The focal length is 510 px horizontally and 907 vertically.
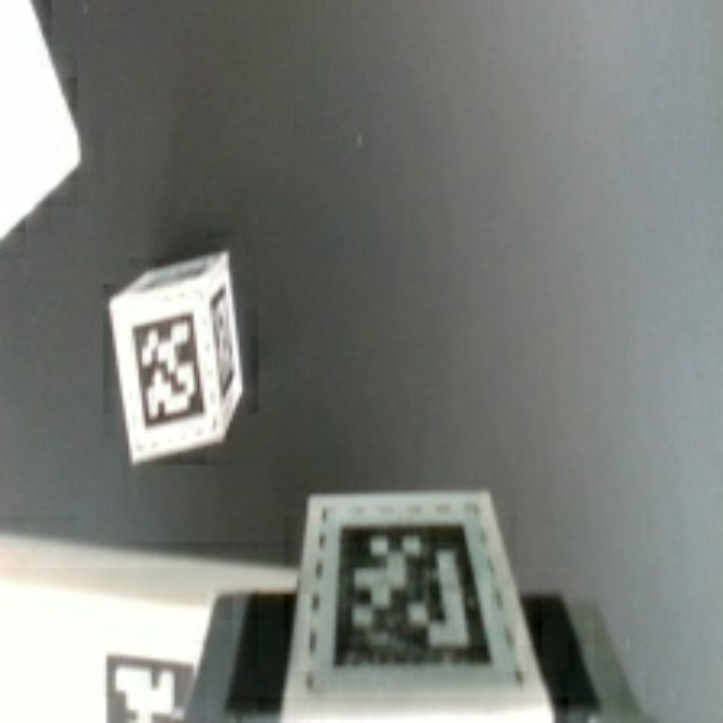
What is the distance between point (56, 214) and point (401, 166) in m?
0.127

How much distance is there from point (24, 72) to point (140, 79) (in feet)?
0.133

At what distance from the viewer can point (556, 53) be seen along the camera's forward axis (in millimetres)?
185

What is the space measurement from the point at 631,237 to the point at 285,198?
131 mm

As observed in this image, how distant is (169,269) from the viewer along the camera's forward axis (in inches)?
7.43

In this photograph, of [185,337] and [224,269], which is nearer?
[185,337]

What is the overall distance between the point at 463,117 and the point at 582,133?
1.76 inches

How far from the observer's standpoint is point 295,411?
7.85 inches

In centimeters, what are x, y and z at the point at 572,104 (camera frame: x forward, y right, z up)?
(18.8, 7.6, 5.2)

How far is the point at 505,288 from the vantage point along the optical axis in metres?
0.196

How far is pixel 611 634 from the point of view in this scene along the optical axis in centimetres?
21.7

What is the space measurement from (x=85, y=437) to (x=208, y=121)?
84mm

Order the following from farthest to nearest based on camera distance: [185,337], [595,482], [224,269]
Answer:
[595,482]
[224,269]
[185,337]

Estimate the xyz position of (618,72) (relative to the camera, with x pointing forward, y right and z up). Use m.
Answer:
(0.187, 0.092, 0.058)

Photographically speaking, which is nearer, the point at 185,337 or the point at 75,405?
the point at 185,337

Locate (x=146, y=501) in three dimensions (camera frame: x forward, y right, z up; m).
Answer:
(0.202, -0.087, -0.033)

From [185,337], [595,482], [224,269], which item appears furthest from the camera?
[595,482]

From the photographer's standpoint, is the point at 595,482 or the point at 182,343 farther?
the point at 595,482

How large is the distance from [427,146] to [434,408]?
5.7 centimetres

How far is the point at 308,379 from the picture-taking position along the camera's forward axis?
0.649ft

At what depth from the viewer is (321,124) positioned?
0.186 metres

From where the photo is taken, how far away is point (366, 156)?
0.188 metres

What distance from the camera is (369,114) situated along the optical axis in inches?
7.32
